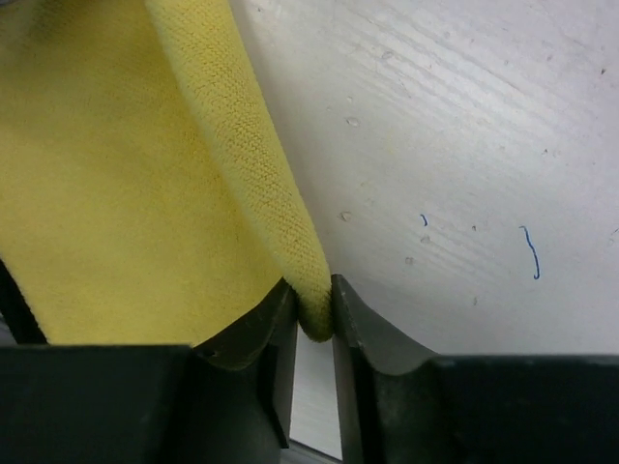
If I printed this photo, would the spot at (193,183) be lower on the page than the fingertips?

No.

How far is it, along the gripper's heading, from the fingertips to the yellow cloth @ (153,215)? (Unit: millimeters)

21 mm.

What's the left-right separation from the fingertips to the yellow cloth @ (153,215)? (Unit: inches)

2.5 in to the left.

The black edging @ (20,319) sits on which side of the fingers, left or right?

Left.

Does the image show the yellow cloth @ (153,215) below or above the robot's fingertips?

Above.

